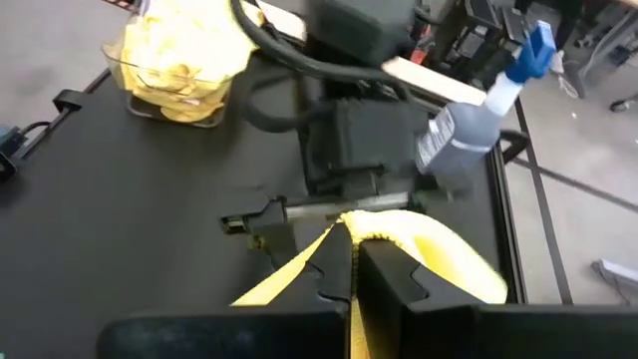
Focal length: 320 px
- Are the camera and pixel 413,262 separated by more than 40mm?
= yes
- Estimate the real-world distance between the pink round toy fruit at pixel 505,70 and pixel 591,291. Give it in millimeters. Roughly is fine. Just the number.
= no pink round toy fruit in view
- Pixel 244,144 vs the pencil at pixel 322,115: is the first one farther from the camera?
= not visible
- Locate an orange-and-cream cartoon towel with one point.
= orange-and-cream cartoon towel not found
